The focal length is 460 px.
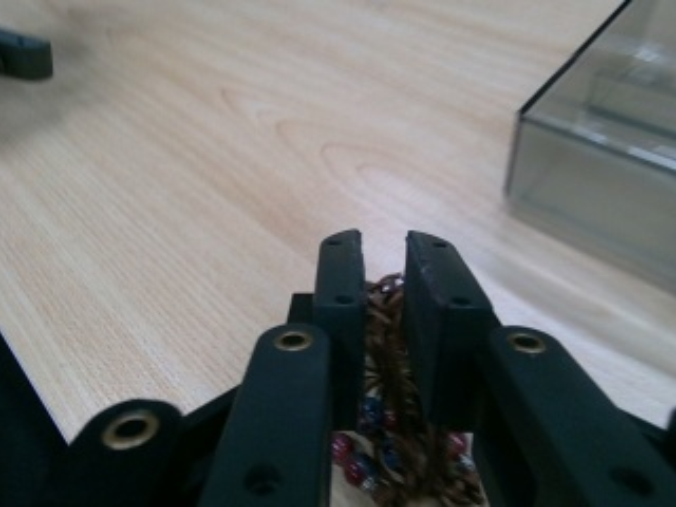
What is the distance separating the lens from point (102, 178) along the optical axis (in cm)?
20.9

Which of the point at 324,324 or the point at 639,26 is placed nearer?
the point at 324,324

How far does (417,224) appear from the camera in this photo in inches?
6.58

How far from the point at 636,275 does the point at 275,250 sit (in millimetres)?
121

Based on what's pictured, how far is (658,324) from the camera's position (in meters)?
0.13

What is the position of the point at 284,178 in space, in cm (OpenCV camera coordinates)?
(-2.2, -3.1, 19.2)

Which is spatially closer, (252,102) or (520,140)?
(520,140)

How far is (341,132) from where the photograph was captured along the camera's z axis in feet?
0.67

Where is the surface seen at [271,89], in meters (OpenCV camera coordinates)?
(-0.033, -0.083, 0.232)

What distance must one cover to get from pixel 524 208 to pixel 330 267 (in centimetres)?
9.3

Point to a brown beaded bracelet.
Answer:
[385, 423]

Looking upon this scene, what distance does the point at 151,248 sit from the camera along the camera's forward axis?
0.18 meters

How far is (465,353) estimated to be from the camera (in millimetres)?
75

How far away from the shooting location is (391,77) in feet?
0.74

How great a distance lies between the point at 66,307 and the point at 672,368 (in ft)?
0.64

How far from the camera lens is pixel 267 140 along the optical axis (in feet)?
0.69

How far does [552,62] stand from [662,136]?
0.06 m

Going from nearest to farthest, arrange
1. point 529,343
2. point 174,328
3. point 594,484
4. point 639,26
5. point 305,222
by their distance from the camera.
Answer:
point 594,484
point 529,343
point 174,328
point 305,222
point 639,26
